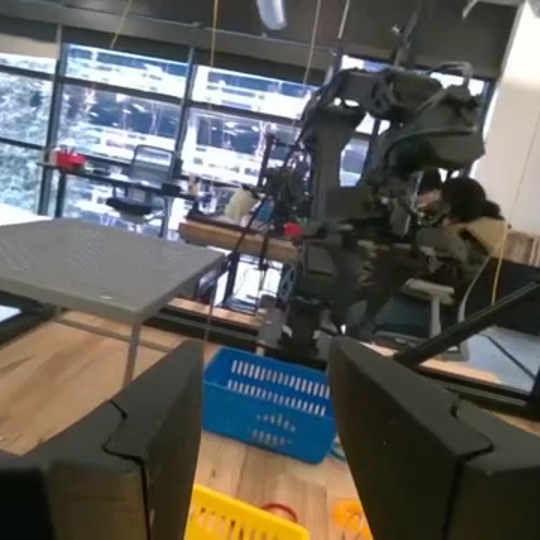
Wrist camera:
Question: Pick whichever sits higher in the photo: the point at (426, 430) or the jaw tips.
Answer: the jaw tips

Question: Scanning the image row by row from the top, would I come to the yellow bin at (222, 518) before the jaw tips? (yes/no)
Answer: no

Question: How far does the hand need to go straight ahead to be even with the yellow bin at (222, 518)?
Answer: 5.7 inches

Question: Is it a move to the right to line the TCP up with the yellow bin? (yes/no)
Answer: no

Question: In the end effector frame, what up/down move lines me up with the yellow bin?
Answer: 7.9 inches down

